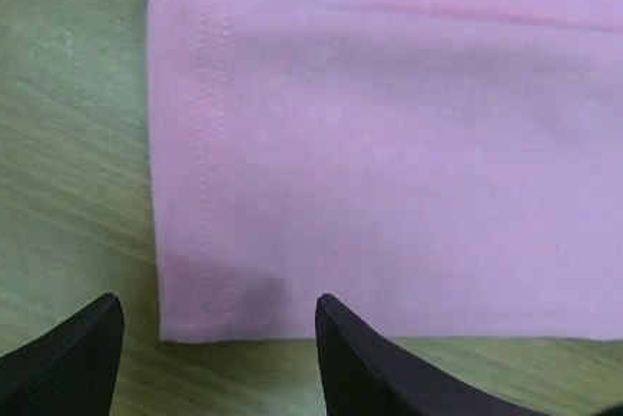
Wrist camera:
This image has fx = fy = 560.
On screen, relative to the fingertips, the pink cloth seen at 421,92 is higher.
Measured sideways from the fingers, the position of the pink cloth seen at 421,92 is 6.0 cm to the right.
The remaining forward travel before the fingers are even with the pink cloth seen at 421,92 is 5.5 cm.
